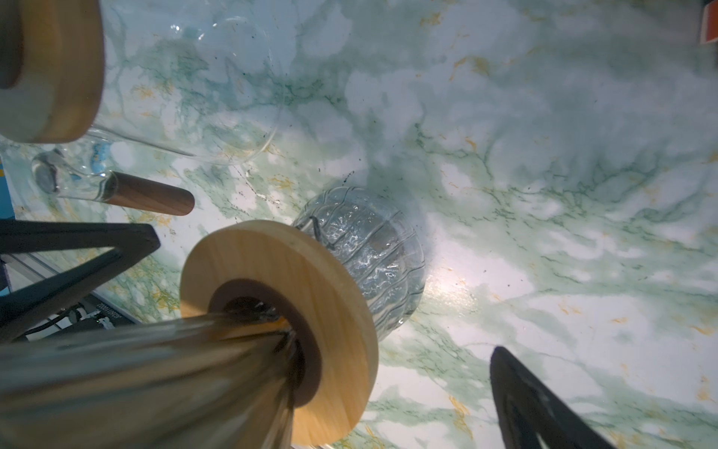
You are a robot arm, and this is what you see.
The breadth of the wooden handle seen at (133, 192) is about 20 mm.
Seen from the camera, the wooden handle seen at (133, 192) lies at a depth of 168 mm.
